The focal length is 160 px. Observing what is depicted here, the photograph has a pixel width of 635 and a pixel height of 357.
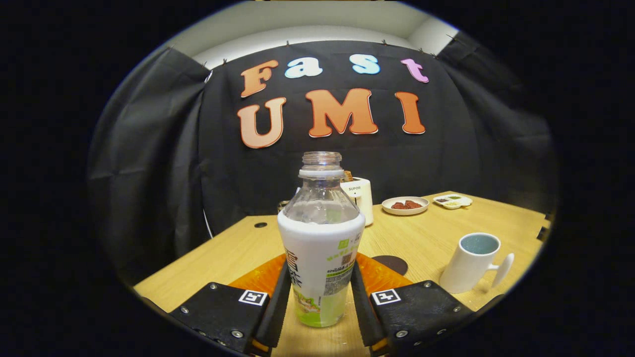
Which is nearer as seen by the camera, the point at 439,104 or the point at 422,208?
the point at 422,208

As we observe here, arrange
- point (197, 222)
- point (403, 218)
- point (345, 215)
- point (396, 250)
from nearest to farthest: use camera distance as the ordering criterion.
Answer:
point (345, 215)
point (396, 250)
point (403, 218)
point (197, 222)

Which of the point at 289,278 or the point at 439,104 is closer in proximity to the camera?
the point at 289,278

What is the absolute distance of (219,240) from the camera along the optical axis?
0.423m

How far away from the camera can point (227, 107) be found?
740 mm

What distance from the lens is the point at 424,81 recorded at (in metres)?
0.697

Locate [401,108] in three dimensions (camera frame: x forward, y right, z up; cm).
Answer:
(71.1, 43.3, 47.2)

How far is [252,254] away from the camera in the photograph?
34.9cm

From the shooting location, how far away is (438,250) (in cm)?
25.7

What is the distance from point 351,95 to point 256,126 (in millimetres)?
514

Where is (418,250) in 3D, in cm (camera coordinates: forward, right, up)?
(28.3, 21.4, -16.4)

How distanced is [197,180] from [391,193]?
3.333 feet

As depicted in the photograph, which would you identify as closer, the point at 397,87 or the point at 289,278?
the point at 289,278

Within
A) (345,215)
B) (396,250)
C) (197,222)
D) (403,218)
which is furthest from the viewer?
(197,222)

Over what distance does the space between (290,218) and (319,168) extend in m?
0.039

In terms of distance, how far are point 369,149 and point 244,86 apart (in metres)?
0.851

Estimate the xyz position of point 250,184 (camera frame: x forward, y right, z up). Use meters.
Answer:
(0.780, -0.362, 0.004)

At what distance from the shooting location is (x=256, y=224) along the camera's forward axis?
0.585 meters

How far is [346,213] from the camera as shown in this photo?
0.095 m

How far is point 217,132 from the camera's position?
73.2cm

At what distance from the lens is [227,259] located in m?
0.309

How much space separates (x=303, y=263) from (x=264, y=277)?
0.116 ft

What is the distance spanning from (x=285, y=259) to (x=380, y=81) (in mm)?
1013
